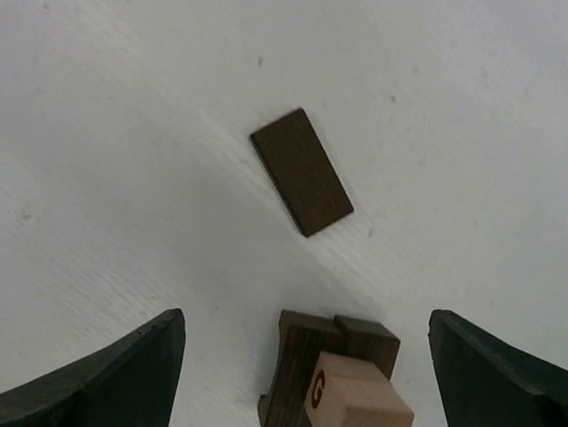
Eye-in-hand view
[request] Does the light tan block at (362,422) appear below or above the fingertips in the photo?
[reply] below
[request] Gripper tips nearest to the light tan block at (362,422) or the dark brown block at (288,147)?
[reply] light tan block
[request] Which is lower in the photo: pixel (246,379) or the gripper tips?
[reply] pixel (246,379)
